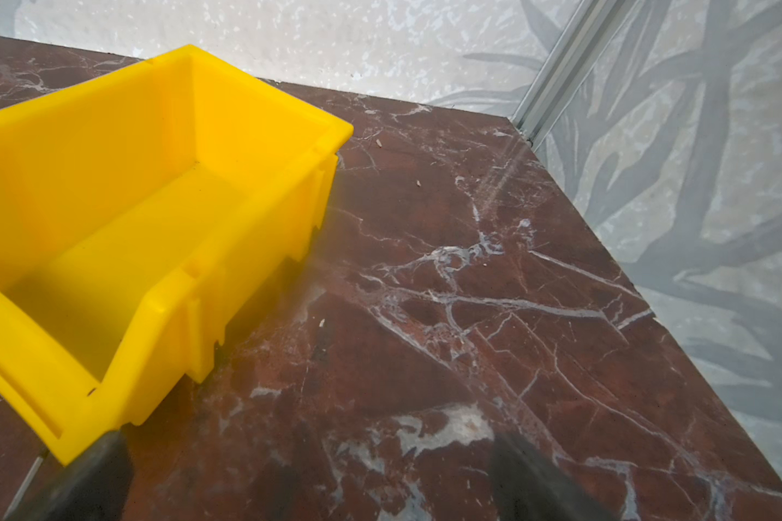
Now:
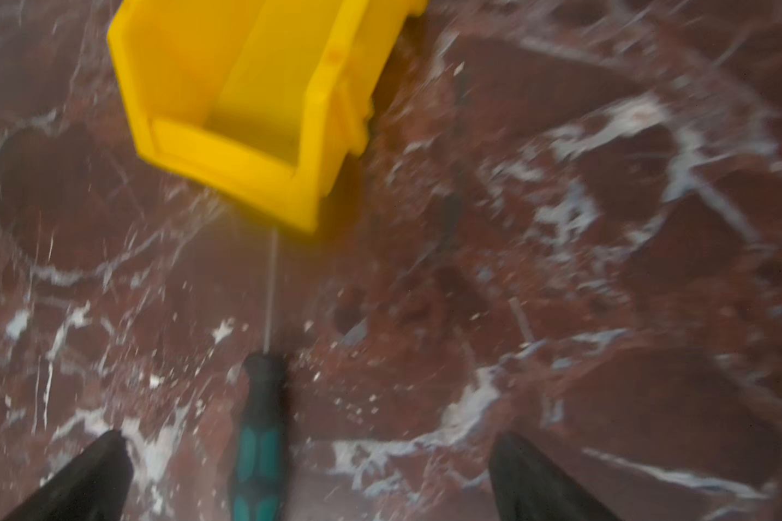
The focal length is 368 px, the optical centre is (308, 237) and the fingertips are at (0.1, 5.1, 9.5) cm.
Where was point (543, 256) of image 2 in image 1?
out of view
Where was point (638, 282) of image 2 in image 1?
out of view
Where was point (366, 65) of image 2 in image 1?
[227, 291]
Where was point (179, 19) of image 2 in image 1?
[43, 164]
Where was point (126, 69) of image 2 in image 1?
out of view
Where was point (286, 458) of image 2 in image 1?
out of view
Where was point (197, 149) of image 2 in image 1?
out of view
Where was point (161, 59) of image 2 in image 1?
out of view
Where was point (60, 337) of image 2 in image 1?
out of view
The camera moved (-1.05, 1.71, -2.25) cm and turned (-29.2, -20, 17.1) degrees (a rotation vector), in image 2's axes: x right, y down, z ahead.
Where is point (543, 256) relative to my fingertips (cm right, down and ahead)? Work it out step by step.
In image 1: out of view, so can't triangulate
Depth by eye ≈ 17.8 cm
Right of the camera = (x - centre x) × depth / focal length = (543 - 308) × 17.8 / 368 = 11.4 cm
Down from the camera = (y - centre y) × depth / focal length = (256 - 237) × 17.8 / 368 = 0.9 cm
Offset = (right, down, depth) - fingertips = (11.4, 0.9, 17.8) - (0.1, 5.1, 9.5) = (11.3, -4.2, 8.3) cm
Would closing now pinch that exact spot? no
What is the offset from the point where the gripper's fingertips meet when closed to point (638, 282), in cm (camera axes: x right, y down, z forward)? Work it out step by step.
In image 1: out of view, so can't triangulate
Depth by eye ≈ 16.6 cm
Right of the camera = (x - centre x) × depth / focal length = (638 - 308) × 16.6 / 368 = 14.9 cm
Down from the camera = (y - centre y) × depth / focal length = (282 - 237) × 16.6 / 368 = 2.0 cm
Offset = (right, down, depth) - fingertips = (14.9, 2.0, 16.6) - (0.1, 5.1, 9.5) = (14.8, -3.1, 7.1) cm
Would closing now pinch that exact spot? no
